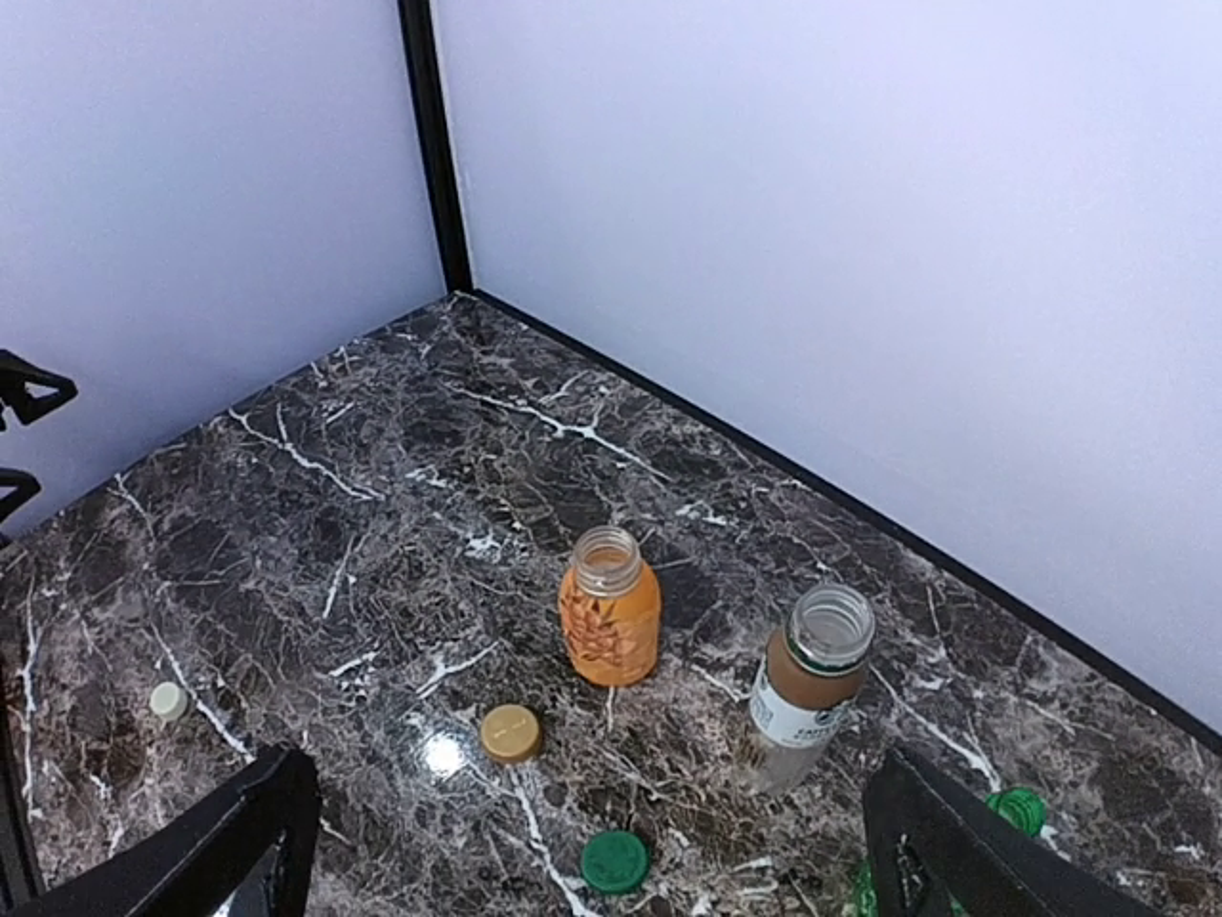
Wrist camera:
- If the pale yellow cap at pixel (167,702) were pushed straight away from the bright green cap at pixel (613,858), which way would it move from the camera's view, right or left?
- left
- Which sideways nudge to the tan-gold cap at pixel (510,736) is the risky one with the pale yellow cap at pixel (167,702) nearby, right or left from the camera's view?
- left
